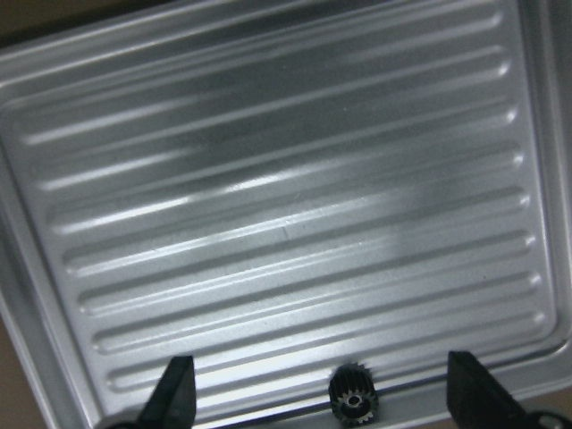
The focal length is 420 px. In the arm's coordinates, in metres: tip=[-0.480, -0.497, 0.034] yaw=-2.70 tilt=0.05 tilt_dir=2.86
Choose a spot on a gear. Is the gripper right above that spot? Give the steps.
Gear: at (354, 399)
Where the gripper would land: (309, 325)
Offset right in the picture ≈ 0.020 m
Offset up in the picture ≈ -0.037 m
Picture right, in the arm's axes = (cos(yaw), sin(yaw)) = (cos(-2.70), sin(-2.70)) = (-0.904, -0.427)
Picture up, in the arm's axes = (-sin(yaw), cos(yaw)) = (0.427, -0.904)
Move = offset right * picture right + offset up * picture up = 0.020 * (-0.904, -0.427) + (-0.037) * (0.427, -0.904) = (-0.034, 0.025) m
New position = tip + move = (-0.480, -0.497) + (-0.034, 0.025) = (-0.514, -0.472) m
Length of the move = sqrt((-0.034)^2 + 0.025^2) = 0.042 m
Lined up (within 0.02 m)? 0.042 >= 0.02, so no
